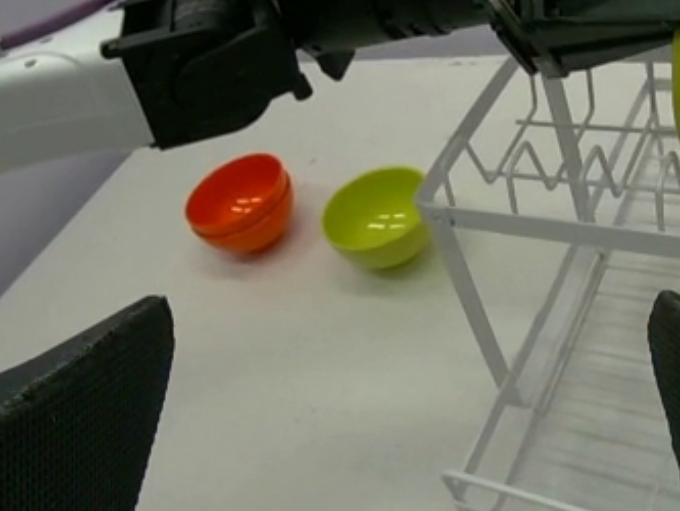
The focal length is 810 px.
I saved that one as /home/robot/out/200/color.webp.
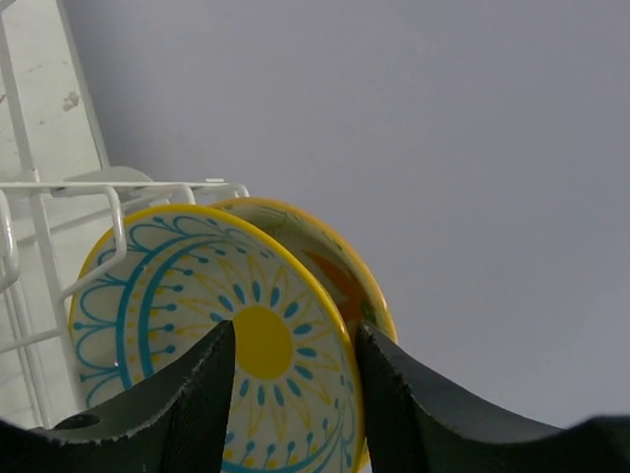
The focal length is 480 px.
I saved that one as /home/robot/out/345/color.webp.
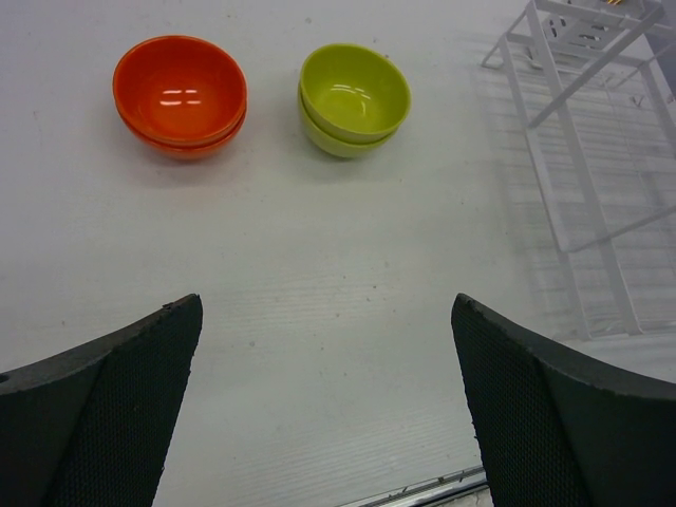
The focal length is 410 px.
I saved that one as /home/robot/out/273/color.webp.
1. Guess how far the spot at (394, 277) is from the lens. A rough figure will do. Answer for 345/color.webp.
~16 inches
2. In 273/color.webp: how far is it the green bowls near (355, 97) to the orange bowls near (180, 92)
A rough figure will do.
~7 inches
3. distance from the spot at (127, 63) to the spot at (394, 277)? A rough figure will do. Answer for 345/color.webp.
~14 inches
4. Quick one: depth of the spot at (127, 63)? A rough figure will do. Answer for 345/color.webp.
~20 inches
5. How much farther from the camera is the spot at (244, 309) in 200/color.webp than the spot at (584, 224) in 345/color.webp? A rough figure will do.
18 inches
